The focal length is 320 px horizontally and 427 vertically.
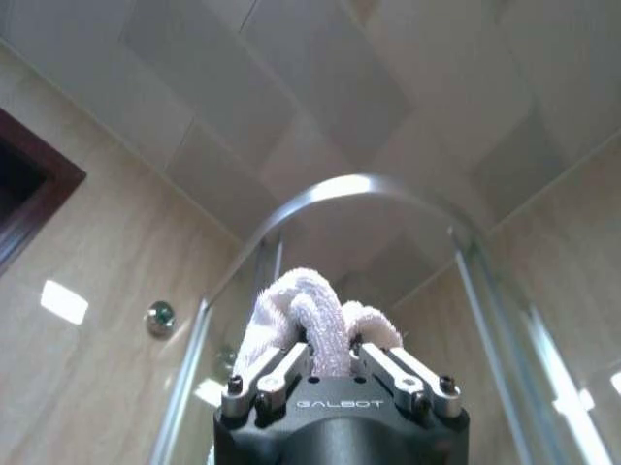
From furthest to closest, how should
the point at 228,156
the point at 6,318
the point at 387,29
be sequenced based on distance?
1. the point at 228,156
2. the point at 387,29
3. the point at 6,318

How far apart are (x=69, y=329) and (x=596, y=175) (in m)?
1.787

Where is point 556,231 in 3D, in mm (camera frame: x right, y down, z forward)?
(887, -14, 1153)

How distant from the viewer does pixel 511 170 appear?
1266 mm

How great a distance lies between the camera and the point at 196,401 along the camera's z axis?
1007mm

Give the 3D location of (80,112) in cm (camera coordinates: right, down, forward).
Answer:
(-93.7, -37.0, 125.7)

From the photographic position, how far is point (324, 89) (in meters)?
1.186

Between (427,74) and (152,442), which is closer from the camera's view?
(152,442)

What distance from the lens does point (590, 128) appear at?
3.808ft

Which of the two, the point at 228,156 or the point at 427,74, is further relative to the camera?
the point at 228,156

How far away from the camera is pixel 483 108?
115.2 cm

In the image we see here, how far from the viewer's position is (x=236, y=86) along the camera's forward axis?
1.195m

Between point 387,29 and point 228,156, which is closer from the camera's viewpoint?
point 387,29

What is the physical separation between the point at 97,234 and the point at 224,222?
0.526 m

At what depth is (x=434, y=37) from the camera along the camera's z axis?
1.058 metres

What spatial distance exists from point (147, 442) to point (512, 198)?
1.513 meters

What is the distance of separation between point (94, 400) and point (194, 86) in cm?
85.5

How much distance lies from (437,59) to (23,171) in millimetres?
1411

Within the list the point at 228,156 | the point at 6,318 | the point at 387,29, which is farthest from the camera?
the point at 228,156

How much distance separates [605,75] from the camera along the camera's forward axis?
3.460 ft

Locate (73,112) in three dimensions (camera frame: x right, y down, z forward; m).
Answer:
(-0.950, -0.364, 1.238)

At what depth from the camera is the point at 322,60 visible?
1132 millimetres

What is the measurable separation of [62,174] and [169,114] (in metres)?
0.396
